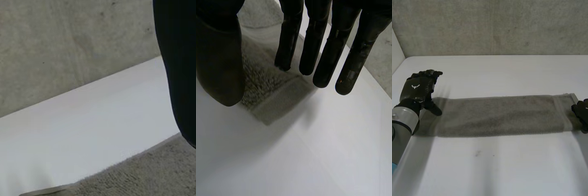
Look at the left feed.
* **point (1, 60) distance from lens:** 63.0 centimetres
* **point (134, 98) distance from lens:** 53.1 centimetres
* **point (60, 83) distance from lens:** 69.8 centimetres
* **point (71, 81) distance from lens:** 70.8 centimetres
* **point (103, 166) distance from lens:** 34.4 centimetres
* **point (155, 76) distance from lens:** 62.1 centimetres
